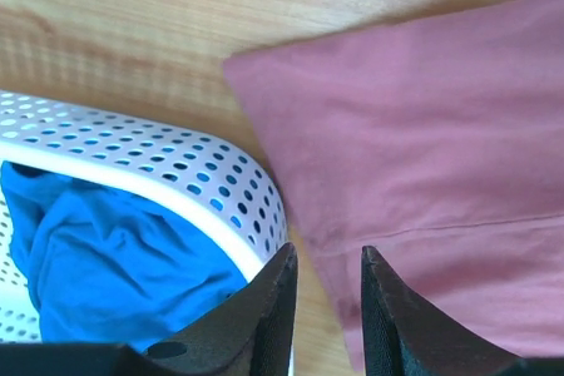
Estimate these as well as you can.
Along the gripper's pointing direction, the pink cloth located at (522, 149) lies ahead of the fingertips by 9 cm.
Relative to my fingers, the pink cloth is on my right.
